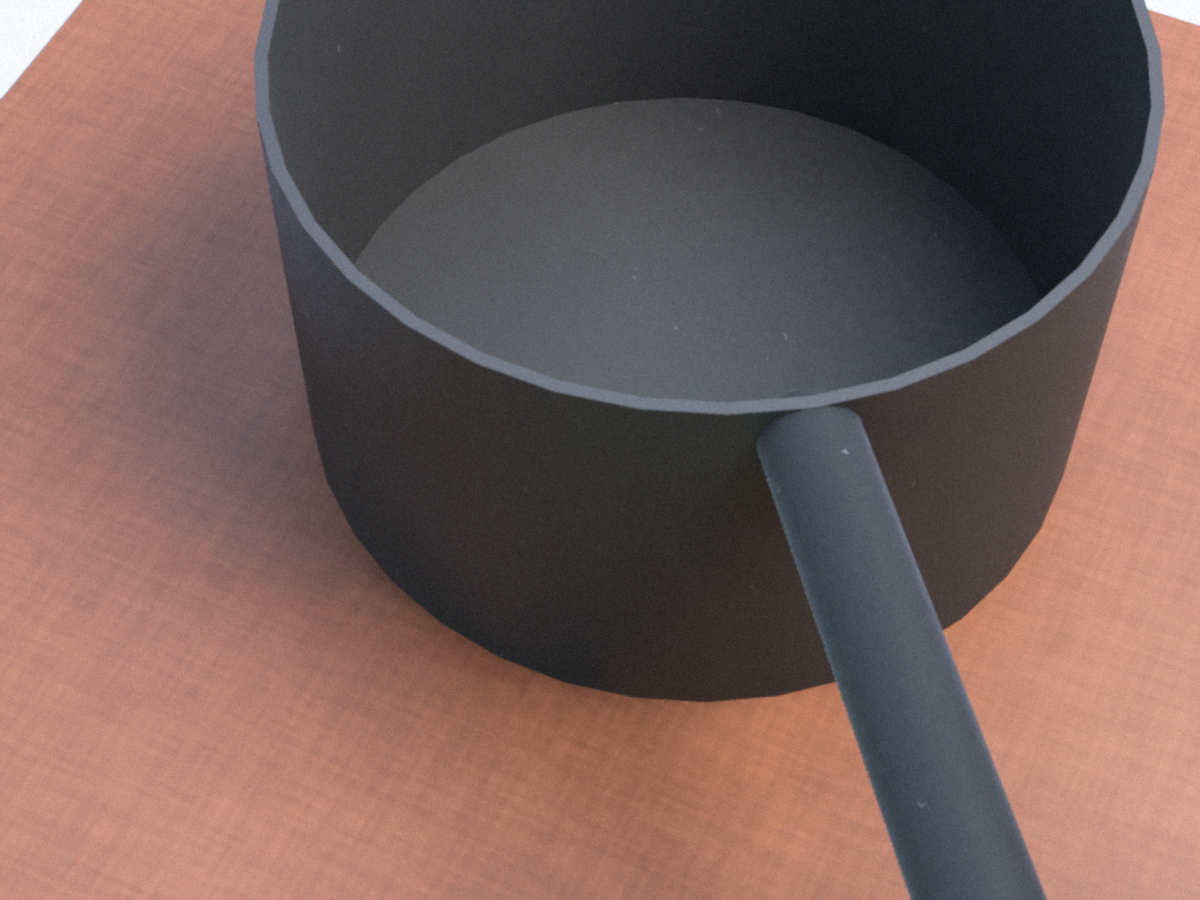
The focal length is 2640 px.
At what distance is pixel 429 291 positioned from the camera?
68.5 cm

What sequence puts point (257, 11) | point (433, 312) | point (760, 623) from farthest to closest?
1. point (257, 11)
2. point (433, 312)
3. point (760, 623)

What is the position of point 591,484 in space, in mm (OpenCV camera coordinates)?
(-2, 7, 549)

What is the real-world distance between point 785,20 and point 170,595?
223 millimetres

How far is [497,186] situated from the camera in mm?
707

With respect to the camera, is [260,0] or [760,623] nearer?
[760,623]

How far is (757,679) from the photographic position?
2.001 ft

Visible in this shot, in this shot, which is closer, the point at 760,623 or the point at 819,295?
the point at 760,623

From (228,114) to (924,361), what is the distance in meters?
0.20

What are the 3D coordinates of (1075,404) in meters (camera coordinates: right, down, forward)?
(0.109, -0.010, 0.603)

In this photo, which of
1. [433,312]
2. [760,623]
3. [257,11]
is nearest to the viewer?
[760,623]

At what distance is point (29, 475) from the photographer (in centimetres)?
65.4

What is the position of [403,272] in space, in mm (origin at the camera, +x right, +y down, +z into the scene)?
(-51, -46, 689)

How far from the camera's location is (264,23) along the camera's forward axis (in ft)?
1.92

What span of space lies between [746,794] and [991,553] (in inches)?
3.17

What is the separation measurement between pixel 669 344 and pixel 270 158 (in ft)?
0.48

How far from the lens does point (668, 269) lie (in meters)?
0.69

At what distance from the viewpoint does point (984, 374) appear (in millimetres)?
539

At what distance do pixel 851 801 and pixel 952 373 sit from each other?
119 millimetres

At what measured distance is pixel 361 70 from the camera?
653mm

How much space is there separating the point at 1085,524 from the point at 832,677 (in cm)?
7.9

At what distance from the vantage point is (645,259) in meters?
0.69

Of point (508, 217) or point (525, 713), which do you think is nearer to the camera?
point (525, 713)
